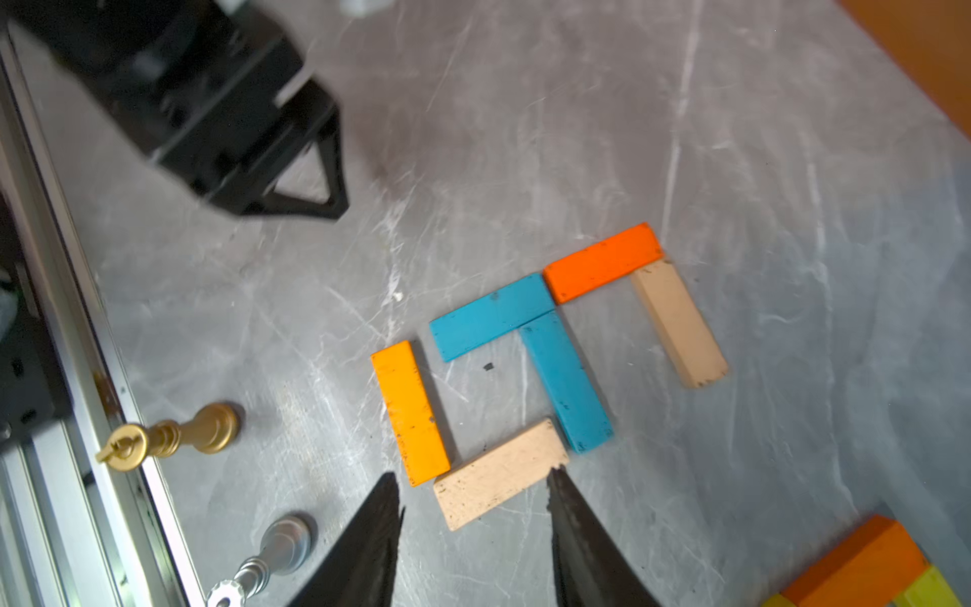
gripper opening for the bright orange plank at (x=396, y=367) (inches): 1.1
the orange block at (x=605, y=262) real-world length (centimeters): 9.3
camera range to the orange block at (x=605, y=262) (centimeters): 25.9
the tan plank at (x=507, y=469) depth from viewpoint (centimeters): 22.8
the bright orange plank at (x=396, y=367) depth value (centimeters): 24.0
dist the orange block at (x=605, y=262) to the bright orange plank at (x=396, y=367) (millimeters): 171
